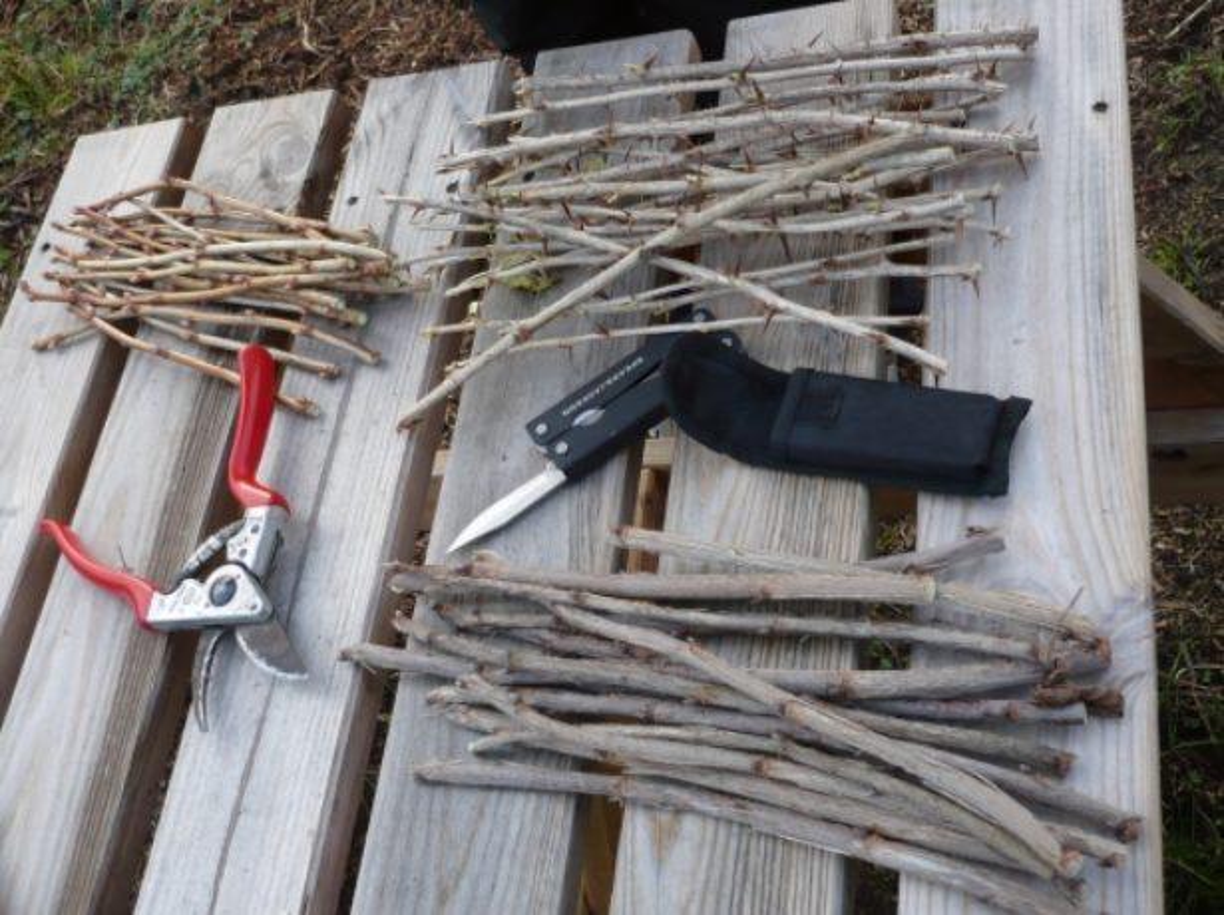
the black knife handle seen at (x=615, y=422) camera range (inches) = 36.4
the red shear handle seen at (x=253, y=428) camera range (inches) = 38.9
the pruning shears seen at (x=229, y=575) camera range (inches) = 37.0
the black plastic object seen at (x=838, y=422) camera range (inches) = 34.6
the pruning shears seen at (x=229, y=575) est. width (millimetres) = 116
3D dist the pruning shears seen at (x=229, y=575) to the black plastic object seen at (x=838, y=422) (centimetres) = 31.3
